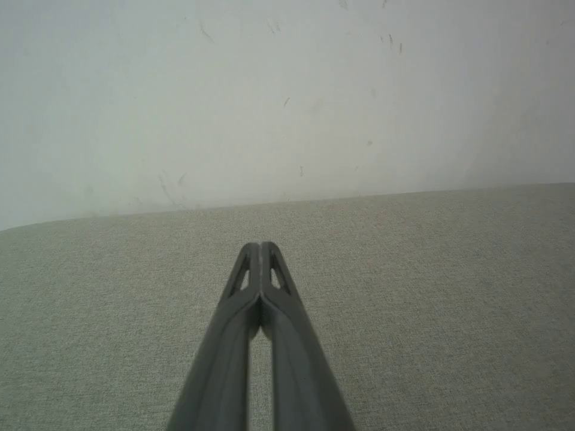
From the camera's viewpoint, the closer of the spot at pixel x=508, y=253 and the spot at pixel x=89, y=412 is the spot at pixel x=89, y=412.
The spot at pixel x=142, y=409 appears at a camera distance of 8in.
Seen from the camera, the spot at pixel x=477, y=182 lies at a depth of 25in.
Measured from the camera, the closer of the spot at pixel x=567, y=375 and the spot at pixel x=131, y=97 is the spot at pixel x=567, y=375.
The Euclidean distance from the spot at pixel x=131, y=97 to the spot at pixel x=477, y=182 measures 27in.
